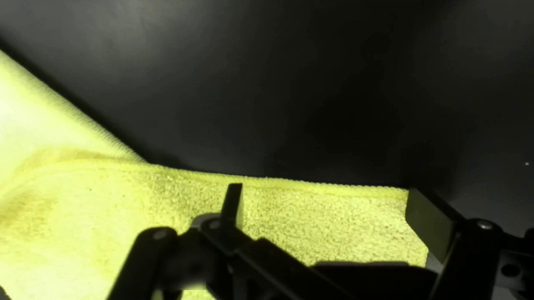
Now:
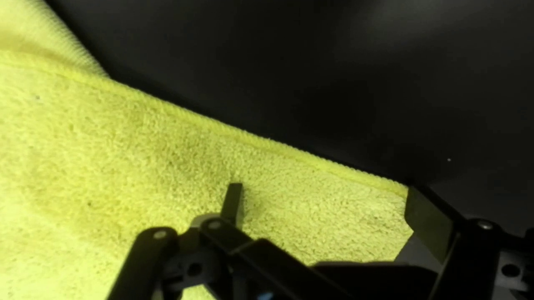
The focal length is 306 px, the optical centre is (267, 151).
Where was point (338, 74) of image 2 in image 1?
[391, 107]
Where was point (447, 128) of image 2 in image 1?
[518, 132]
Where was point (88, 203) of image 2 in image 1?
hidden
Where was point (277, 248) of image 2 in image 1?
on the gripper
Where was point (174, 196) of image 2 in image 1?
hidden
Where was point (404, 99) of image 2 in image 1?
[463, 114]
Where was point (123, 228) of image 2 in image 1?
hidden
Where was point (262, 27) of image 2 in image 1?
[313, 85]
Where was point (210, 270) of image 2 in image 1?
on the gripper
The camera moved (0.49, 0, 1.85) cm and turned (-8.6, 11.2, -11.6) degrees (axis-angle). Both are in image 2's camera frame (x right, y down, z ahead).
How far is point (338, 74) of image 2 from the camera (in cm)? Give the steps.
In image 1: (391, 107)
Lens distortion: small
With the camera's turn undone = (391, 107) rotated by (8.6, -11.2, 11.6) degrees = (339, 83)
Disparity in y = 83 - 74 = 9 px, too small to triangulate
Estimated depth ≈ 14.5 cm
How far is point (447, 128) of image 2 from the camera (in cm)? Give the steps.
In image 1: (518, 132)
Lens distortion: small
With the camera's turn undone = (518, 132) rotated by (8.6, -11.2, 11.6) degrees = (436, 130)
Disparity in x = 436 - 447 = -11 px
Pixels from centre = 436 - 267 = 169 px
Depth = (focal length * move right - pixels from centre * move ahead) / disparity = (306 * 0.49 - 169 * 1.85) / (-11) = (149.94 - 312.65) / (-11) = -162.71 / (-11) = 14.8 cm
